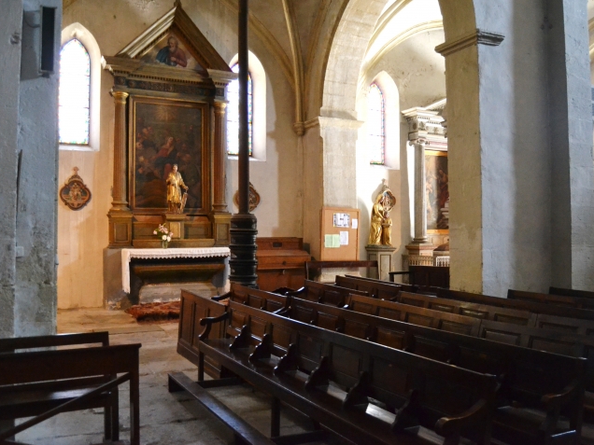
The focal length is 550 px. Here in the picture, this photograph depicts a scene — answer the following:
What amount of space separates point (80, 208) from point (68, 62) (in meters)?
3.05

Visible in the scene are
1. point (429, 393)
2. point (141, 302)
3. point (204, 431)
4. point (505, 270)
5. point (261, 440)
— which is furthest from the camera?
point (141, 302)

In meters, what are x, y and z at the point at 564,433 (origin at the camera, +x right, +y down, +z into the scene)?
(1.30, 1.03, 2.66)

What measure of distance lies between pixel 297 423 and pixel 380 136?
38.1 ft

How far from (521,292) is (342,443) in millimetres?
3122

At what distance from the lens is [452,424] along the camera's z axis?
2.39 m

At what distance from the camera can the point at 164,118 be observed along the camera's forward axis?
11.6 metres

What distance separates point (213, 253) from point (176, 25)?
485 cm

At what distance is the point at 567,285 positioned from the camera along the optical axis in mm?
6698

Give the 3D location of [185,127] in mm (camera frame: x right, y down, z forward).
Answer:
(-2393, -2045, 11840)

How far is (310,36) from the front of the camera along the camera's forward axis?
489 inches

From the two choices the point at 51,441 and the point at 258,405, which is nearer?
the point at 51,441

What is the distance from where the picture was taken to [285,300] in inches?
209

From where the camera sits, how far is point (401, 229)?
48.5 feet

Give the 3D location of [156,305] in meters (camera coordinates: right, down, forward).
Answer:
(-2.60, 1.54, 10.21)

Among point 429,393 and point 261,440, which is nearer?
point 429,393

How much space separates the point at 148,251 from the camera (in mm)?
10566

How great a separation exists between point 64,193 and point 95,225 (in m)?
0.85

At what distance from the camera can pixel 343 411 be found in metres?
3.13

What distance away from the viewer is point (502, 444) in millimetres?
2865

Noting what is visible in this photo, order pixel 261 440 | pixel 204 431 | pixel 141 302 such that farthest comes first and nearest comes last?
pixel 141 302
pixel 204 431
pixel 261 440

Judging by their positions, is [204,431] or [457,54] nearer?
[204,431]

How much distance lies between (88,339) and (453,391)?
2469 millimetres
